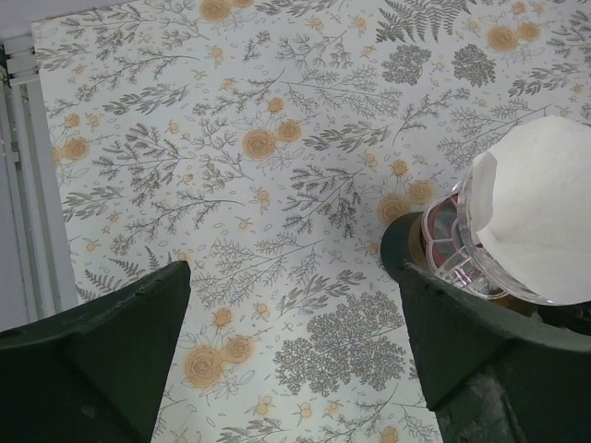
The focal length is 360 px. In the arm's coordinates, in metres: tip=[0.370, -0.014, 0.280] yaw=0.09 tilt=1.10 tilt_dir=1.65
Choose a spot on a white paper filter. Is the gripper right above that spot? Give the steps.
White paper filter: pixel (530, 202)
Where the gripper would land: (288, 296)
Error right in the picture ≈ 0.134 m
Error up in the picture ≈ 0.044 m
Picture right, in the arm's axes = (cos(yaw), sin(yaw)) = (cos(0.09), sin(0.09)) = (0.996, 0.090)
Picture up, in the arm's axes = (-sin(yaw), cos(yaw)) = (-0.090, 0.996)
Move = error right × picture right + error up × picture up = 0.134 × (0.996, 0.090) + 0.044 × (-0.090, 0.996) = (0.130, 0.056) m
Target = tip + move = (0.370, -0.014) + (0.130, 0.056) = (0.500, 0.042) m
Distance to move = √(0.130² + 0.056²) = 0.142 m
Lined up (within 0.02 m)? 0.142 ≥ 0.02, so no
